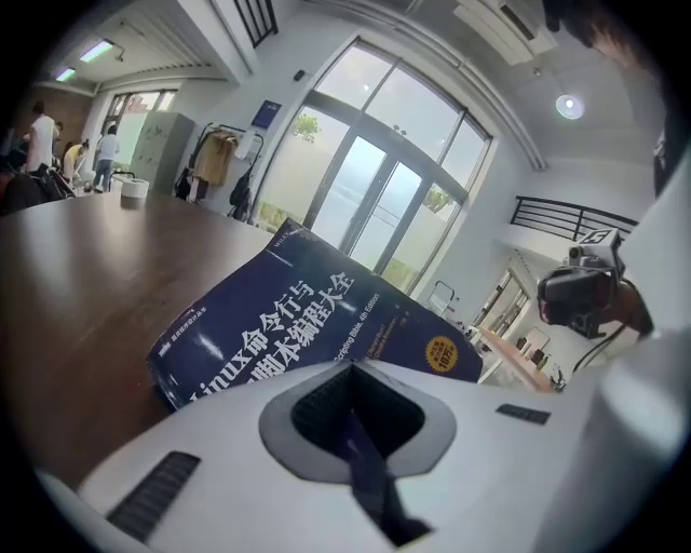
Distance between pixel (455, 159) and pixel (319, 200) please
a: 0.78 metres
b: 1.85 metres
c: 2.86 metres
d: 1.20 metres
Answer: c: 2.86 metres
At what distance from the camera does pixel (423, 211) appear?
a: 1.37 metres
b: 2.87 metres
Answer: b: 2.87 metres
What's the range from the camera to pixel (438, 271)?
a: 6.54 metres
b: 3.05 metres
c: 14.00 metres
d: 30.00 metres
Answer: b: 3.05 metres
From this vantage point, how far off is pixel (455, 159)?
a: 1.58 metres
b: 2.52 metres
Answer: b: 2.52 metres
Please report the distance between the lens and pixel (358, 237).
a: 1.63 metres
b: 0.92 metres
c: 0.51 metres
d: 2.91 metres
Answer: d: 2.91 metres
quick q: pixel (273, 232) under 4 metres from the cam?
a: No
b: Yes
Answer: b: Yes
